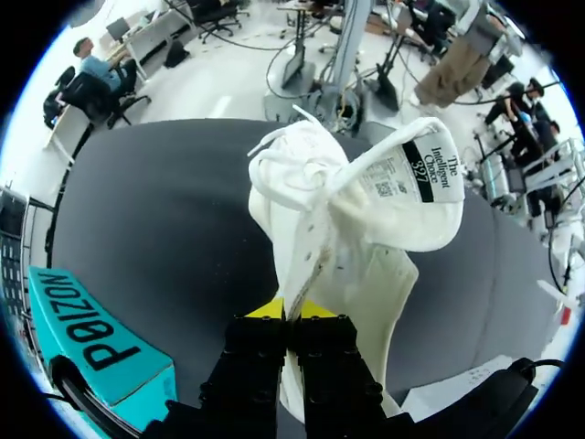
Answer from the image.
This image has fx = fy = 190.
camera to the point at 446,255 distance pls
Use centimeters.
Estimated at 23.5 centimeters.
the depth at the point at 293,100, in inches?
Looks like 32.3 inches.
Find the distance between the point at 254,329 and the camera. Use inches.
Estimated at 3.1 inches.
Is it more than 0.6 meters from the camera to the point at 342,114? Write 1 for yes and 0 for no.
1
